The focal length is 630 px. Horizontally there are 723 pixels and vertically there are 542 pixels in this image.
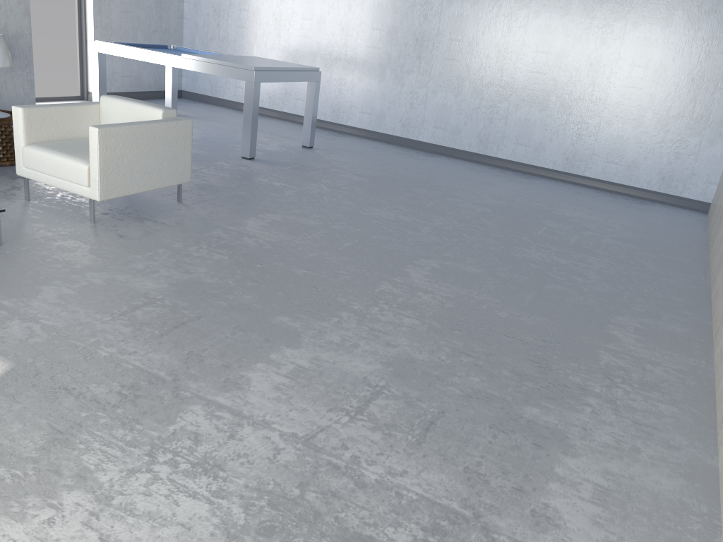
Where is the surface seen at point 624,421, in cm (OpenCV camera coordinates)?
(106, 61, 251)

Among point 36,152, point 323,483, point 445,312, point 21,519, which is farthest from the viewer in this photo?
point 36,152

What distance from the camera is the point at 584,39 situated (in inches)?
257

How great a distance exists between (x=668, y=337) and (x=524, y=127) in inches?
165

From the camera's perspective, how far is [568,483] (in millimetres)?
2108

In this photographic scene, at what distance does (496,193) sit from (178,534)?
16.1ft

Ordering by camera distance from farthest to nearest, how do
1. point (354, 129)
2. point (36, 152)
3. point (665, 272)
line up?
point (354, 129) > point (665, 272) > point (36, 152)

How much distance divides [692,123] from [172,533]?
6.38 meters

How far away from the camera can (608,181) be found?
268 inches

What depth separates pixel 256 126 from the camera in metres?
5.93

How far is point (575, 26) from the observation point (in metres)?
6.54

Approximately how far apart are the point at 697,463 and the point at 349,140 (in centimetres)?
606

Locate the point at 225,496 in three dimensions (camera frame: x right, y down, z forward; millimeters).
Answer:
(-400, 664, 1844)

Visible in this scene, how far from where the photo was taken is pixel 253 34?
8.34m

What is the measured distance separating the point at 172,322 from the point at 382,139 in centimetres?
554

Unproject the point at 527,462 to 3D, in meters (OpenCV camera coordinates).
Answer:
(0.58, 0.67, 2.18)

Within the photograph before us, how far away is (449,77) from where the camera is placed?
23.9ft

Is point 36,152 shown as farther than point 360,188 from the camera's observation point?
No

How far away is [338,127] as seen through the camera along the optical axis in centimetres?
813

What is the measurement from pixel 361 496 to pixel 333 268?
1879 millimetres

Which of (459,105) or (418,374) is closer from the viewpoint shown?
(418,374)

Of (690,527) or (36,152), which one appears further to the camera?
(36,152)

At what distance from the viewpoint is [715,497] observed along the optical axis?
2.14m
